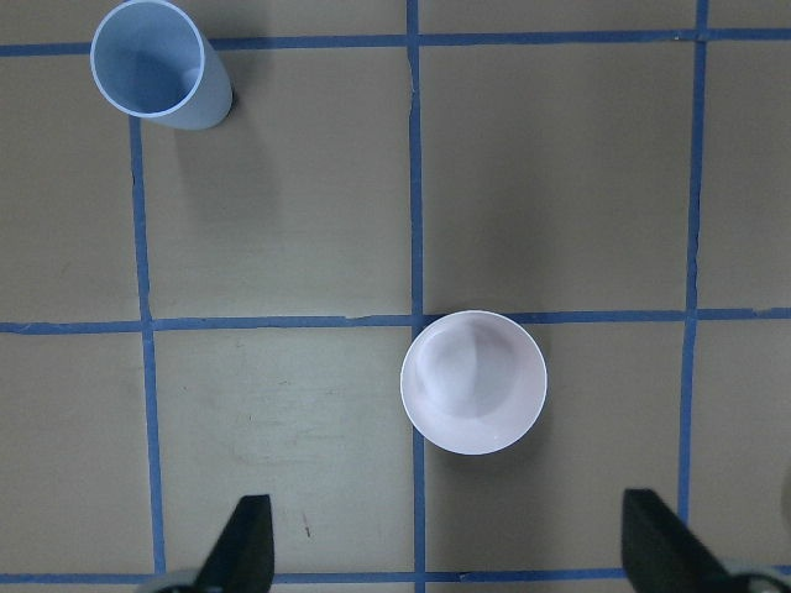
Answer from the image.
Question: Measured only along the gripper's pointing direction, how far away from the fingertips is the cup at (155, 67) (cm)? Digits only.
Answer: 32.4

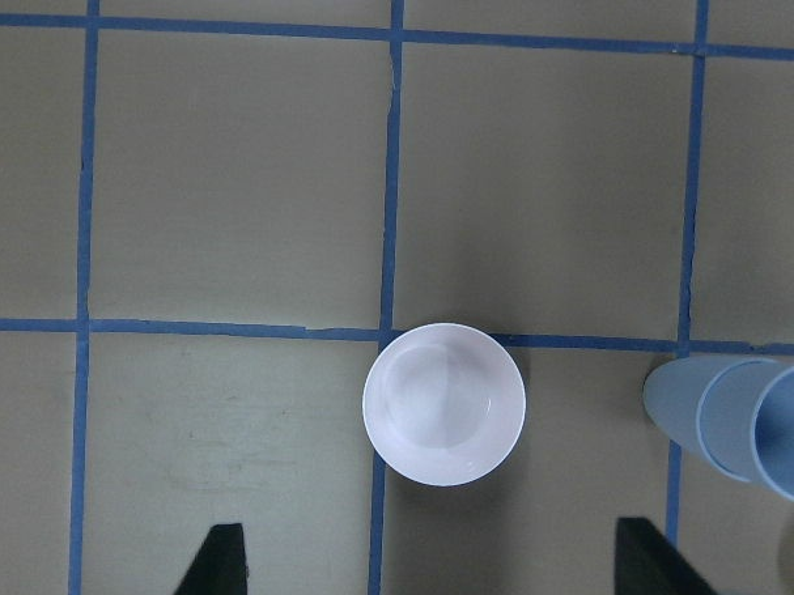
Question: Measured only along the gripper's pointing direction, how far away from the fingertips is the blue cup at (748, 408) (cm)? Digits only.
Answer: 18.3

